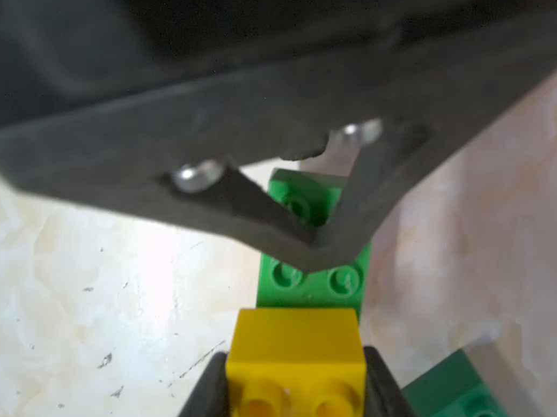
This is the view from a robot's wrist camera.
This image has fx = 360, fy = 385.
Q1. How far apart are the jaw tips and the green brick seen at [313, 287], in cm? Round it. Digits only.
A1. 2

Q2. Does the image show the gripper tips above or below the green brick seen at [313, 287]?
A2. Below.

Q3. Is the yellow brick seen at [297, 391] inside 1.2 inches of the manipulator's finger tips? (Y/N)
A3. Y.

